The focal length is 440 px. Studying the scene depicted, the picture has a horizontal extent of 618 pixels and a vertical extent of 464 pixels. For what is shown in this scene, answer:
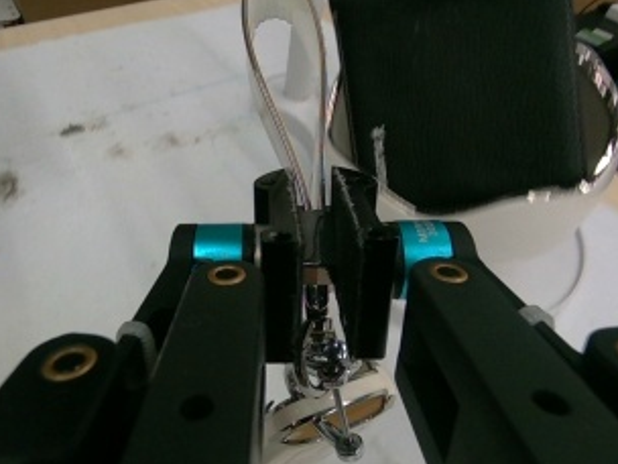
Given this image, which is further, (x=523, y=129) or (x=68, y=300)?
(x=68, y=300)

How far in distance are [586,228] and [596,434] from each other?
295 mm

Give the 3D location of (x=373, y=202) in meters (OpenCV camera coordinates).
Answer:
(0.017, -0.008, 0.118)

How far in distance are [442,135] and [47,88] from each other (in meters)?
0.304

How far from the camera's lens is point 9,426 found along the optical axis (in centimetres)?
4.6

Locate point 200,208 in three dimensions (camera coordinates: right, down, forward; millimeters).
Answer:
(-67, -14, 269)

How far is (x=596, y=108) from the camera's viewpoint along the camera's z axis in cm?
19.4

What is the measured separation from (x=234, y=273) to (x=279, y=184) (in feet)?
0.151

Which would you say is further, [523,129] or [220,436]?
[523,129]

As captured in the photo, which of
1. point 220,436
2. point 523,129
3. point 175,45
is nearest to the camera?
point 220,436

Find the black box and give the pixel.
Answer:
[458,92]

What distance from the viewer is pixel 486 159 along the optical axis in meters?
0.200

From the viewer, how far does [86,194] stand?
10.43 inches

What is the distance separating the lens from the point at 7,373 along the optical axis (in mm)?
188

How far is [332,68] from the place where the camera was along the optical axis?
399mm

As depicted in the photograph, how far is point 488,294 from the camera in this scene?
0.240ft

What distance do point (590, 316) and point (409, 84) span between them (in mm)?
164

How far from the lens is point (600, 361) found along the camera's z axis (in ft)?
0.203
